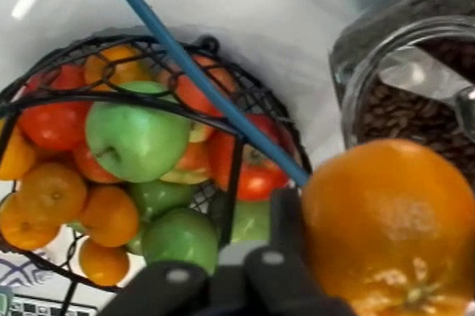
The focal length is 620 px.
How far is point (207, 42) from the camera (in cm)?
49.6
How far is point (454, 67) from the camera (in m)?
0.36
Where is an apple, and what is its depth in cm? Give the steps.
Position in the image: (136, 136)
Opposite edges: (86, 132), (182, 154)
Span in the image = sqrt((182 - 86)^2 + (154 - 132)^2) = 98 px
Actual span ≈ 6.9 cm
Distance from the camera = focal length * actual span / span in the image = 620 * 6.9 / 98 = 43.7 cm
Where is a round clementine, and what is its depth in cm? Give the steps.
Position in the image: (392, 225)
Opposite edges: (324, 163), (467, 307)
Span in the image = sqrt((467 - 324)^2 + (307 - 163)^2) = 203 px
Actual span ≈ 4.9 cm
Distance from the camera = focal length * actual span / span in the image = 620 * 4.9 / 203 = 15.0 cm
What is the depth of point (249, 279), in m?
0.12
